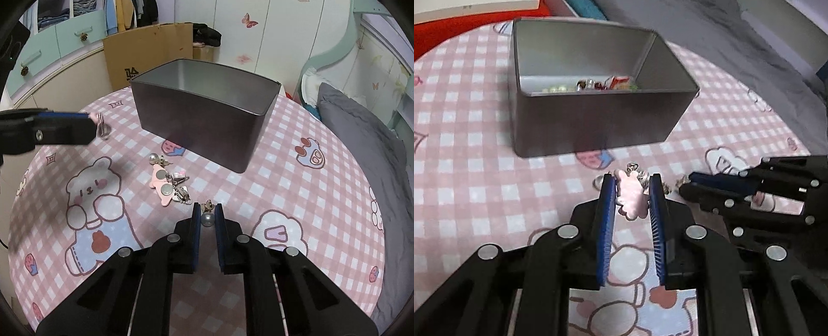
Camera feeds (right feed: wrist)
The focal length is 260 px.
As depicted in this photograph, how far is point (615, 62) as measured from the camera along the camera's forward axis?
0.849 feet

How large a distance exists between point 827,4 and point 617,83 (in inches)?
61.09

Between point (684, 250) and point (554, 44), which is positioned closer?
point (684, 250)

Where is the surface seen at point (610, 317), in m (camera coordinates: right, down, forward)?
(-0.008, 0.097, 0.150)

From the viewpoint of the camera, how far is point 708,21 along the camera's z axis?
41.52 inches

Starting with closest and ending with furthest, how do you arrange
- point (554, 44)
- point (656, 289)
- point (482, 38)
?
1. point (656, 289)
2. point (554, 44)
3. point (482, 38)

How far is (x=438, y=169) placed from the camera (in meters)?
0.16

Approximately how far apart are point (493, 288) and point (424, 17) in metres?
1.12

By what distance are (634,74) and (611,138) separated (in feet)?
0.36

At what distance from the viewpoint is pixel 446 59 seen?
0.21m

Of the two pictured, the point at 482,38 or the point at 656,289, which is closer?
the point at 656,289

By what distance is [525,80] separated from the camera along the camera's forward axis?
0.23 m

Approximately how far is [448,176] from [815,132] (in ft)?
3.46

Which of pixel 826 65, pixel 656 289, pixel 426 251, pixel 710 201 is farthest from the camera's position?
pixel 826 65

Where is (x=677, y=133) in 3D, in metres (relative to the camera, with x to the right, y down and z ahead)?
(0.058, -0.035, 0.264)

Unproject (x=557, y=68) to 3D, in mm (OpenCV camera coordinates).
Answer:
(-64, -95, 240)

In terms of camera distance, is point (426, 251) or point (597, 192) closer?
point (426, 251)

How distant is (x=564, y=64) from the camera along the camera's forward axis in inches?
9.37

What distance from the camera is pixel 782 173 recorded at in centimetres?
18.7

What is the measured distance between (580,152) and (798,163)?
18.7 cm

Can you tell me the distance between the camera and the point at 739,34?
1.09 metres

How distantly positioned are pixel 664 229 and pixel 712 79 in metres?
0.33

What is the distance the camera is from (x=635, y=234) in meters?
0.19
